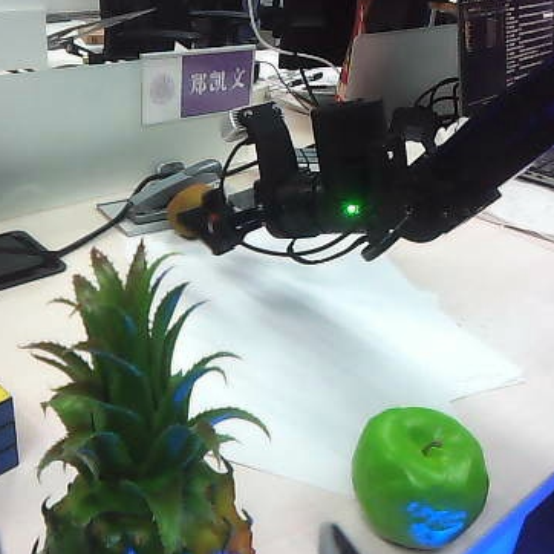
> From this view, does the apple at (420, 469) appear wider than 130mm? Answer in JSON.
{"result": false}
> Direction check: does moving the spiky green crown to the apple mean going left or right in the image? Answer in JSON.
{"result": "right"}
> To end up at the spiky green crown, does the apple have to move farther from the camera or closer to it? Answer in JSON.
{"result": "closer"}
